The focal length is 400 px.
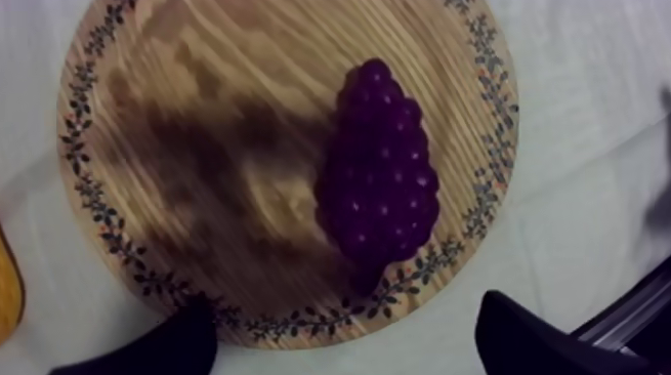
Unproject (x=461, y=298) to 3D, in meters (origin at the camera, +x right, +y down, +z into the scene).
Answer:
(0.094, 0.083, 0.276)

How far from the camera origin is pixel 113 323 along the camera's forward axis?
272 millimetres

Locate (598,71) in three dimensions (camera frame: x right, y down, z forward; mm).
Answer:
(214, -95, 261)

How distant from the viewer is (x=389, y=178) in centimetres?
25.1

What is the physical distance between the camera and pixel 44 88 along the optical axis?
0.251 metres

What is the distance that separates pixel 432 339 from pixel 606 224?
0.577 ft

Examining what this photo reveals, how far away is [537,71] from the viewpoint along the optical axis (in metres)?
0.260

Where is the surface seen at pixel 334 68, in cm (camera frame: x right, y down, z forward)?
(-0.1, -7.9, 25.4)

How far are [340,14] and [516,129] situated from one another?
0.478 ft

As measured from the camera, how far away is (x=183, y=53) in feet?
0.820

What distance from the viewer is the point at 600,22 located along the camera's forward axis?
255 millimetres

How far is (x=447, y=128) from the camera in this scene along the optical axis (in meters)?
0.258

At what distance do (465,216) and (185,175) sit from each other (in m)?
0.195

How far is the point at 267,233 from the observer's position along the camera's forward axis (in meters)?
0.266

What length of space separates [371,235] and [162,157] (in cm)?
15.3

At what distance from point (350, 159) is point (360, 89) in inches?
1.82

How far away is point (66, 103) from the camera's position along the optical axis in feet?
0.813

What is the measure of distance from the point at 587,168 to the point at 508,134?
83mm
